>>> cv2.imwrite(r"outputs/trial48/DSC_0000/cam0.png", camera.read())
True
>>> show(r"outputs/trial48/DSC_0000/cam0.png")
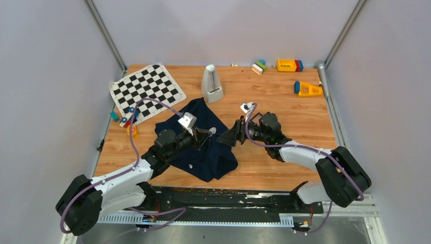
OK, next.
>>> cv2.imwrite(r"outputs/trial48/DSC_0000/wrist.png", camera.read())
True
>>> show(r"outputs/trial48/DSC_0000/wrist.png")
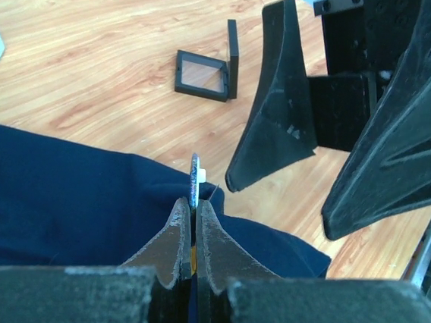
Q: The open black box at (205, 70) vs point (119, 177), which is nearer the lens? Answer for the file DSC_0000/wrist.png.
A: point (119, 177)
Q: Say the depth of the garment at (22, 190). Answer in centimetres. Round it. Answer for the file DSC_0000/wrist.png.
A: around 27 cm
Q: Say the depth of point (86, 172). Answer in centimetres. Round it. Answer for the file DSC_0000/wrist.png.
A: around 30 cm
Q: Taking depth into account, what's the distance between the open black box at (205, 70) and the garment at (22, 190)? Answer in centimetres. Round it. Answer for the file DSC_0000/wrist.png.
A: around 27 cm
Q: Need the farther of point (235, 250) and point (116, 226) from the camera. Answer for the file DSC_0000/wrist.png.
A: point (116, 226)
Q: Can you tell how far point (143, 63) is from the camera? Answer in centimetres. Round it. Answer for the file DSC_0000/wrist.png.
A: around 41 cm
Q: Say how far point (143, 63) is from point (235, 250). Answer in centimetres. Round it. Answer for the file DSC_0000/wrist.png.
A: around 37 cm
